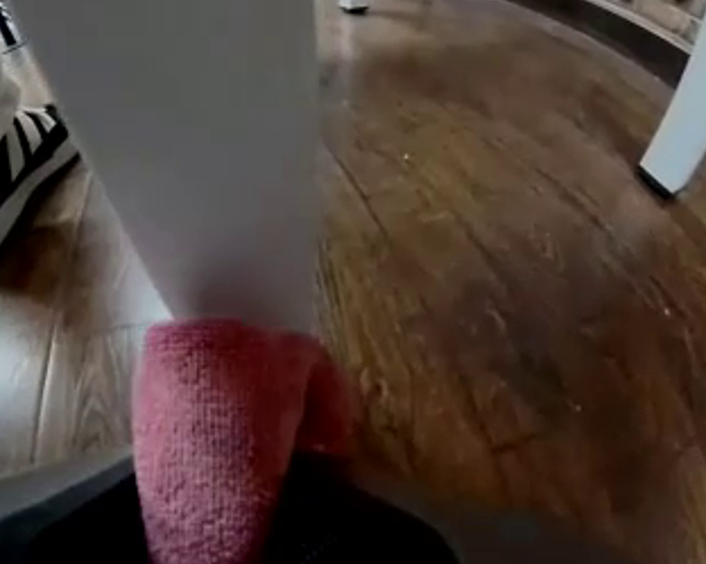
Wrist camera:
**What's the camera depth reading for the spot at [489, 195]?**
Somewhere near 32.4 cm.

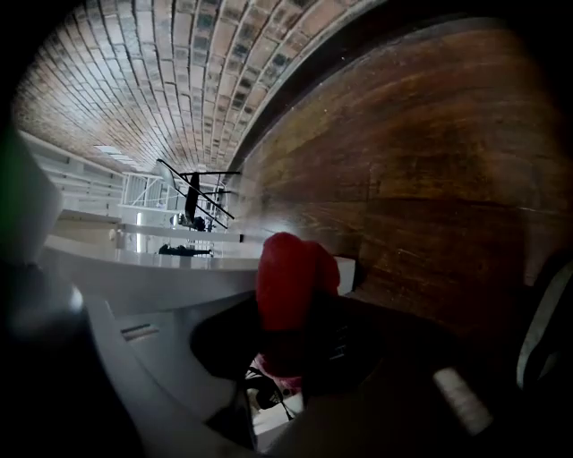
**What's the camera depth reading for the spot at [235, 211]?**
Somewhere near 110.4 cm.

